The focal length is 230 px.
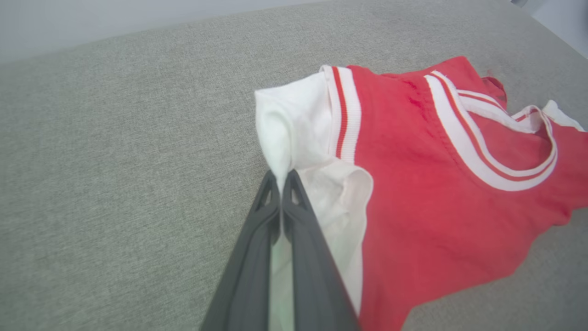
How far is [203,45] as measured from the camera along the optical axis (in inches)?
9.60

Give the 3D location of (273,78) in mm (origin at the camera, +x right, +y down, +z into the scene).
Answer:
(-19, -78, 221)

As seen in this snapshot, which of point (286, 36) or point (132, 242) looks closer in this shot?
point (132, 242)

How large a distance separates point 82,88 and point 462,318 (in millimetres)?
365

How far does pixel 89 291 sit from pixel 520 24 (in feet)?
2.111

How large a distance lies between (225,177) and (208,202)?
0.070 ft

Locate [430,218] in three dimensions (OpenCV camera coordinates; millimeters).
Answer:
(106, 46, 169)

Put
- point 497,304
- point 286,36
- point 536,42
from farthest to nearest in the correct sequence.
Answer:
point 536,42
point 286,36
point 497,304

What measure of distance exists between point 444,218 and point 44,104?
1.160ft

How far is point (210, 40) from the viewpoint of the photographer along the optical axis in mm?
250

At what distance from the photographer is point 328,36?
0.269 m

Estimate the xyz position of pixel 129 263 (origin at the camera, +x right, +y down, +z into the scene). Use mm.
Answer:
(-102, 66, 137)

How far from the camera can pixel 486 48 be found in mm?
292

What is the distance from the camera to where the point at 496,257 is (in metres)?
0.164

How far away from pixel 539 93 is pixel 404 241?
0.924ft

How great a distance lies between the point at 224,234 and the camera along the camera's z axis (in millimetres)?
150

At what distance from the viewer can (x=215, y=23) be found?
0.266 metres

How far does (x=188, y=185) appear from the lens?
0.534 ft

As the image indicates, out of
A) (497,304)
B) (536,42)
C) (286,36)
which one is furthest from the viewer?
(536,42)

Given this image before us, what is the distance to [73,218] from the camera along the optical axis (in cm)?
14.6

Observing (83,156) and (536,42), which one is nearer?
(83,156)

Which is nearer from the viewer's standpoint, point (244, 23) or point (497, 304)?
point (497, 304)

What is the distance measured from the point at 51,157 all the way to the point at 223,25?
21.7 cm
